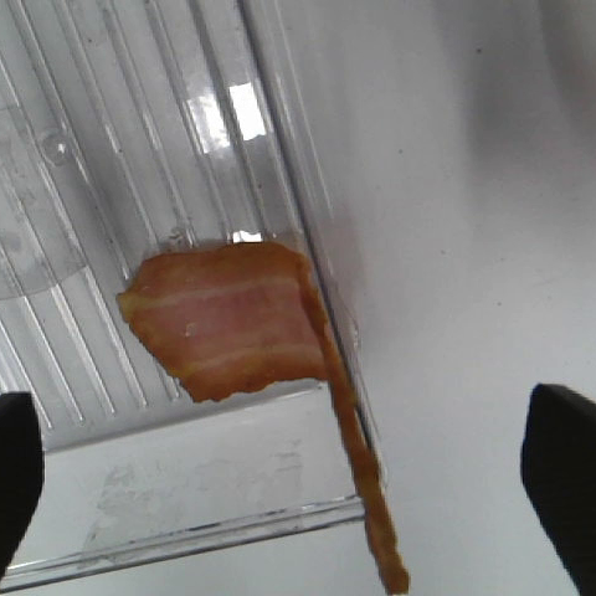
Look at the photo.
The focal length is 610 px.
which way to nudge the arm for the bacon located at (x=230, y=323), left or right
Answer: left
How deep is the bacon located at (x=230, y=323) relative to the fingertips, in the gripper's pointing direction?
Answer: 63 millimeters
